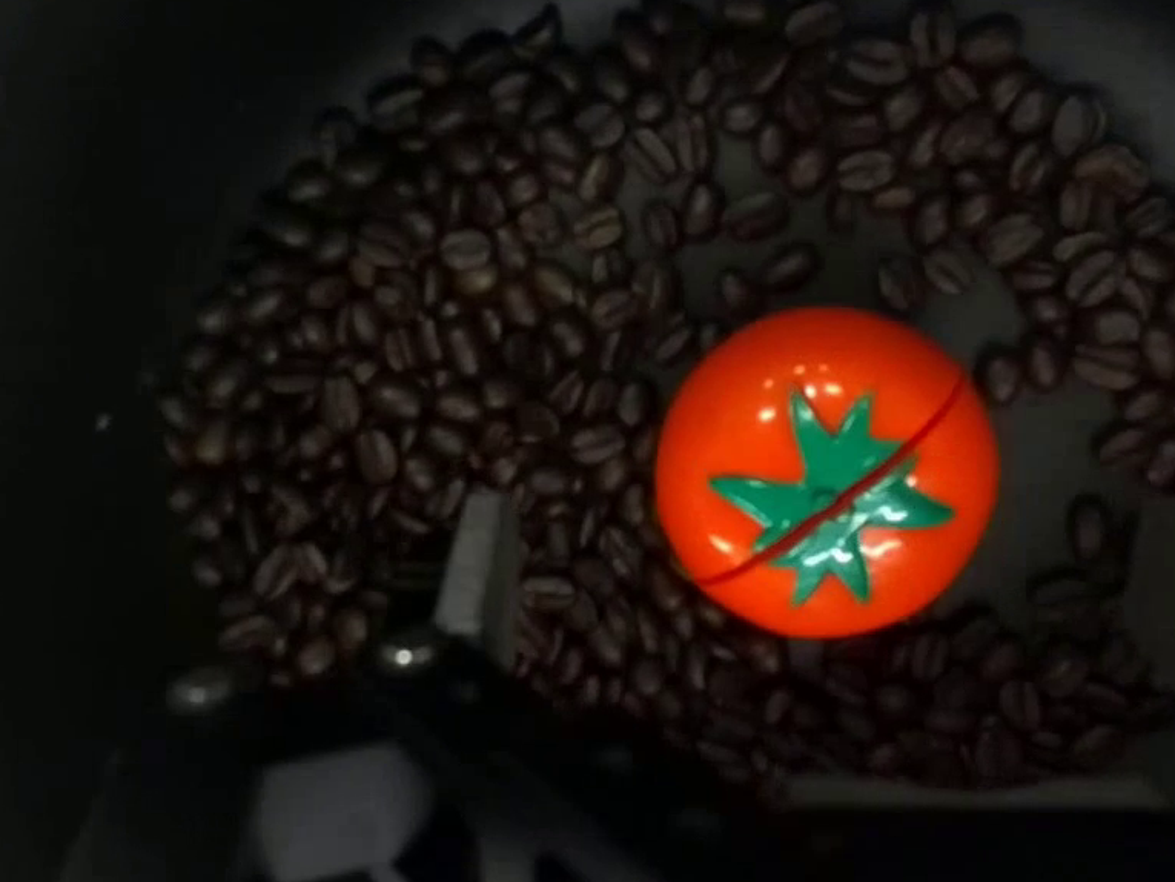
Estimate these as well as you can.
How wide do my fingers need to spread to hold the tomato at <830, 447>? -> 6.0 cm
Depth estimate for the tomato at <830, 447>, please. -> 19.1 cm
